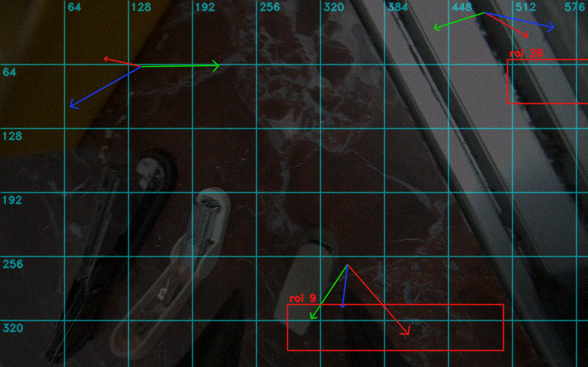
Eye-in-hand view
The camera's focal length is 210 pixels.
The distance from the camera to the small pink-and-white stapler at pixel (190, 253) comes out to 15.9cm.
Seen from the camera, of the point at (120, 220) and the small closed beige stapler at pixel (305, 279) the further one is the point at (120, 220).
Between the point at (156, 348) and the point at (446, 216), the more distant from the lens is the point at (156, 348).
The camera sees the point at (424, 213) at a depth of 12.7cm.
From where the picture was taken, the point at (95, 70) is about 14.7cm away.
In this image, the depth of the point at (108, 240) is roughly 17.7cm.
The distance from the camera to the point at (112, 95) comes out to 18.3cm.
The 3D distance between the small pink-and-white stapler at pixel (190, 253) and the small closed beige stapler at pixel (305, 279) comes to 9.7cm.
